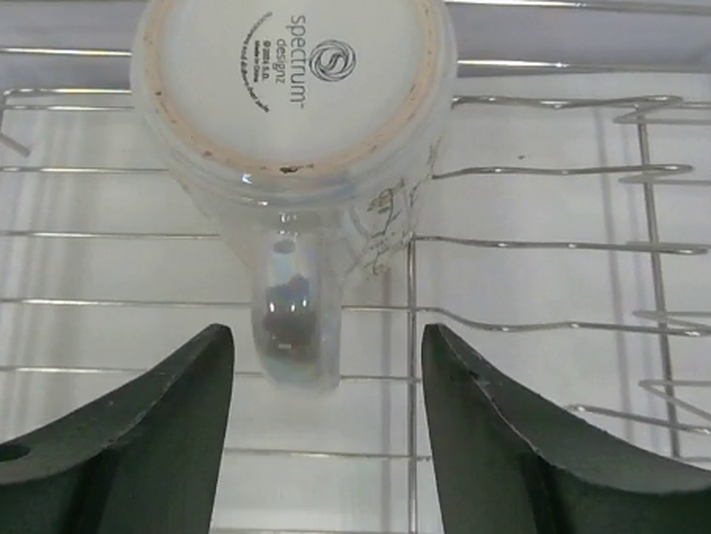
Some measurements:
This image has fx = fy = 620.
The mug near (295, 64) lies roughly 70 mm from the fingertips.
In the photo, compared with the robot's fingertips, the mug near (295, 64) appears higher.
